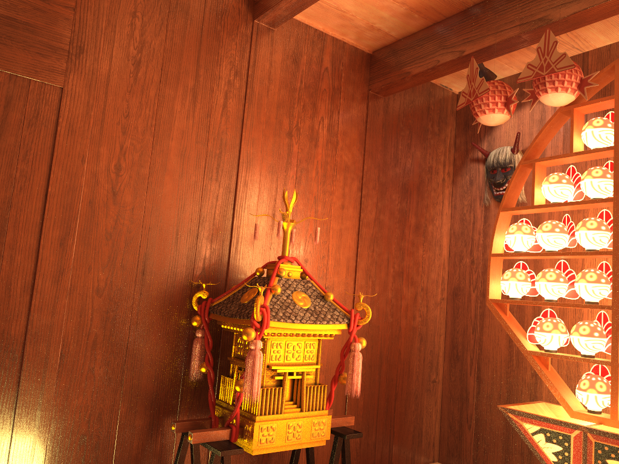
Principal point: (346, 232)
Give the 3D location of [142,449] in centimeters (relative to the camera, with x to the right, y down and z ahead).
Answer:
(-88, 93, 229)

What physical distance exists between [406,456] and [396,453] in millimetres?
89

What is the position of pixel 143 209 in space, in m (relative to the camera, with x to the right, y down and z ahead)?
(-0.89, -0.10, 2.34)

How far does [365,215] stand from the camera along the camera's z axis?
315 cm

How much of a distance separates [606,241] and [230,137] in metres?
1.78

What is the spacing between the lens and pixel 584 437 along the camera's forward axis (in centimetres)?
203

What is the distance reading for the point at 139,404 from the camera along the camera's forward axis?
229cm

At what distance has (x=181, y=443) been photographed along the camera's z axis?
222 cm

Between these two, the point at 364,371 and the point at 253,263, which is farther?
the point at 364,371

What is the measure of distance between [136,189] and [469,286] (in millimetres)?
2120

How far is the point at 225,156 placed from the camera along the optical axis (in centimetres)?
261

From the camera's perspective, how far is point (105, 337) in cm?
222

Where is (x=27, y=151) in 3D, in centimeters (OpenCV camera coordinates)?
(-124, -31, 207)

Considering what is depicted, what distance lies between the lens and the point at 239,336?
2370 mm

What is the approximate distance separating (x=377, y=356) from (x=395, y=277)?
1.61 feet

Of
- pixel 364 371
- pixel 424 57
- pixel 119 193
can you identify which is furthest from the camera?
pixel 364 371

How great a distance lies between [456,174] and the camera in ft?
12.0

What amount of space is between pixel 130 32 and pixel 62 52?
308 millimetres

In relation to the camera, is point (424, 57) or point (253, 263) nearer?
point (253, 263)

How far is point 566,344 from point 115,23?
2448mm

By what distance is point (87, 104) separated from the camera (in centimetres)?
221

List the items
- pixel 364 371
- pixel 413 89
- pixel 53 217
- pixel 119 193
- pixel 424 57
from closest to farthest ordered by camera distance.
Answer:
pixel 53 217 < pixel 119 193 < pixel 424 57 < pixel 364 371 < pixel 413 89

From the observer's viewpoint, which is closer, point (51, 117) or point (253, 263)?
point (51, 117)
